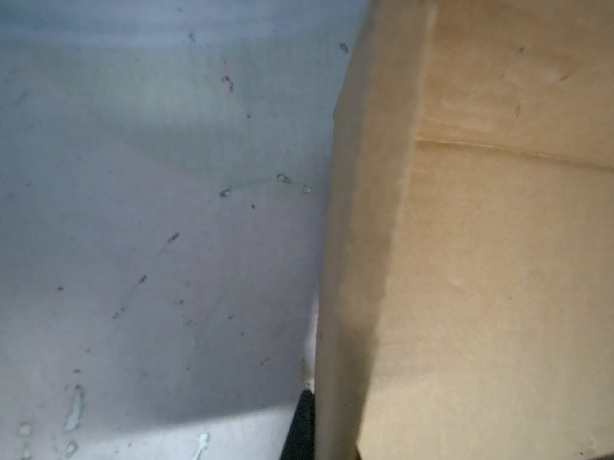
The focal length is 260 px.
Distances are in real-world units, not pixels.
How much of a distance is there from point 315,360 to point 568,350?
4.93 inches

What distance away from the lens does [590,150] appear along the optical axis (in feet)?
0.34

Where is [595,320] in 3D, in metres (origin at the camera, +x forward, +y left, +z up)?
(0.118, -0.142, -0.041)

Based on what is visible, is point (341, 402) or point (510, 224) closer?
point (341, 402)

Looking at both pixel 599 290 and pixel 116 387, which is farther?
pixel 599 290

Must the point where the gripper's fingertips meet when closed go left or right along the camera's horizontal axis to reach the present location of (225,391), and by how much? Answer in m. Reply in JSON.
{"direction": "left", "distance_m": 0.035}

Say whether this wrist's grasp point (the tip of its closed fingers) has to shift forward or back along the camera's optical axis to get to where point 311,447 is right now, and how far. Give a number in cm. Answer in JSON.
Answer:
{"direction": "back", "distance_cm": 2.6}

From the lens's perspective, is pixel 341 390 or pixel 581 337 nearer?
pixel 341 390

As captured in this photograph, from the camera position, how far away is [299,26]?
0.10 m

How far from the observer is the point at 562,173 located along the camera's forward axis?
0.11 meters

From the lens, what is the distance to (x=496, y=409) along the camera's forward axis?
0.368ft

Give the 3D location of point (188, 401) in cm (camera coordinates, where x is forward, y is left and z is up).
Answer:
(9.7, 4.5, -6.2)

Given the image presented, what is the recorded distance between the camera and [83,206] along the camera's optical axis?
0.295ft

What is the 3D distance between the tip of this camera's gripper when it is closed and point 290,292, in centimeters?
3.8

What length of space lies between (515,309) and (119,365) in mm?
164

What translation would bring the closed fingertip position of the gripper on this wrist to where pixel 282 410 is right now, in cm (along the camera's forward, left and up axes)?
(1.2, 1.3, -1.1)

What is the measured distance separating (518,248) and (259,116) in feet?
0.39

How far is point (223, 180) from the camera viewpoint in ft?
0.31

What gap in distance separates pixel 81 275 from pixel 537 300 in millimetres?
185

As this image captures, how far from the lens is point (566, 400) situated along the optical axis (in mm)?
119

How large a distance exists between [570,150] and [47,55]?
0.19 metres

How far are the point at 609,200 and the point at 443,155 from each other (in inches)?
3.43

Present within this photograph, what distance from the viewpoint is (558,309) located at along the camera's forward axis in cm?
11.4

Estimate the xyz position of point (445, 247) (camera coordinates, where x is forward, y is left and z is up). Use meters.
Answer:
(0.102, -0.057, -0.007)

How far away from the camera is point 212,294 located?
0.317 ft
